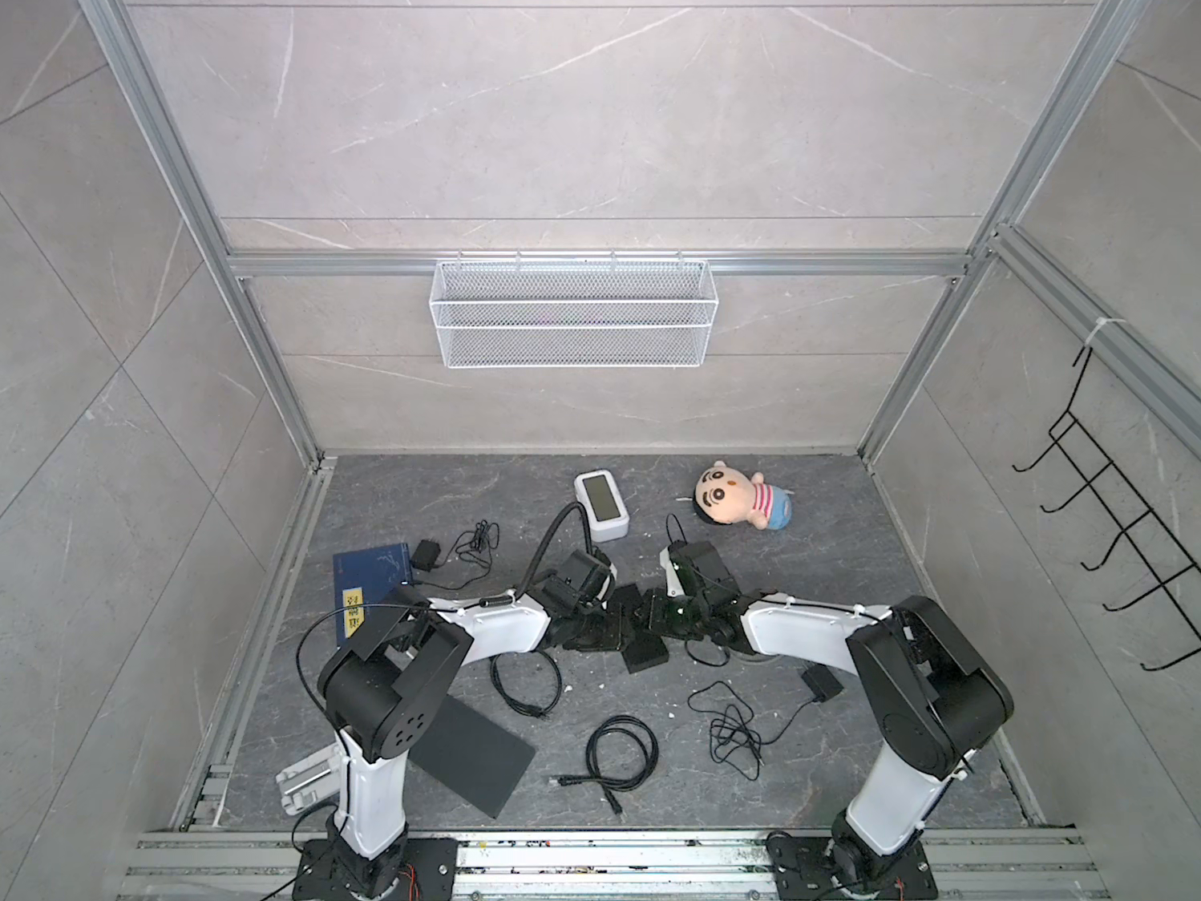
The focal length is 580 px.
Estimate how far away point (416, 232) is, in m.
0.914
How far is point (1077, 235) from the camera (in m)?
0.798
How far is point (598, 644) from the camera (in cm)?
85.4
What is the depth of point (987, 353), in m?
0.957
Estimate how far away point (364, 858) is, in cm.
62.7
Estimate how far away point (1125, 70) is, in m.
0.717
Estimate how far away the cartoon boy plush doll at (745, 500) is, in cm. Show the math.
Physical size: about 18.1 cm
Edge pixels: (696, 485), (794, 514)
Apparent size = sqrt((794 - 696)^2 + (514 - 485)^2) = 102 px
Distance from the camera = focal length * physical size / apparent size = 580 * 18.1 / 102 = 102.9 cm
